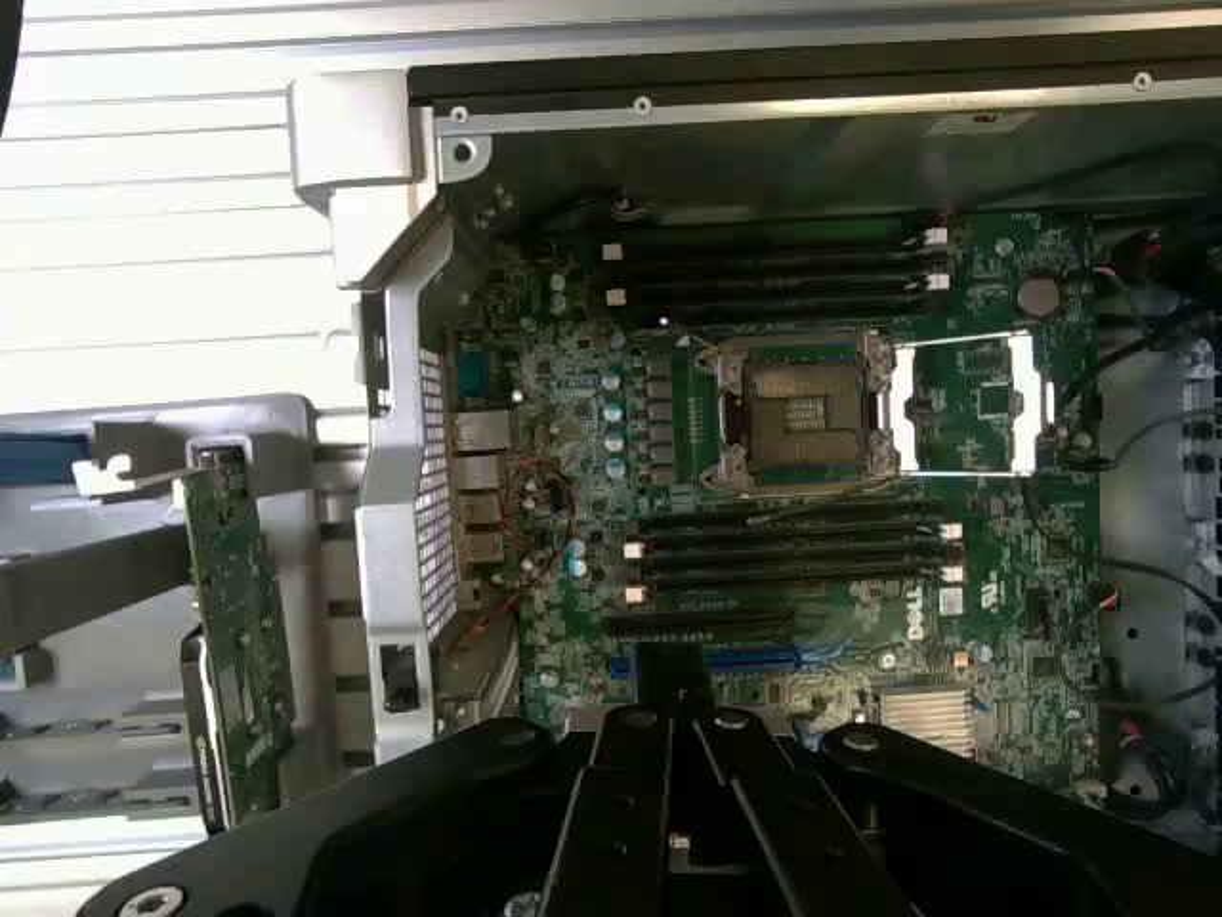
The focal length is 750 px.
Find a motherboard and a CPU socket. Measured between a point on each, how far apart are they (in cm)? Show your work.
Motherboard: at (757, 440), depth ≈ 35.5 cm
CPU socket: at (795, 392), depth ≈ 35.4 cm
Gap across the image ≈ 2.9 cm
Depth gap = 35.5 − 35.4 = 0.1 cm
Distance = √(gap across the image² + depth gap²) = √(2.9² + 0.1²) = 2.9 cm
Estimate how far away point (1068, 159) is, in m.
0.284
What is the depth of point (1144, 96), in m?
0.205
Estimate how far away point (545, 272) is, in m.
0.353
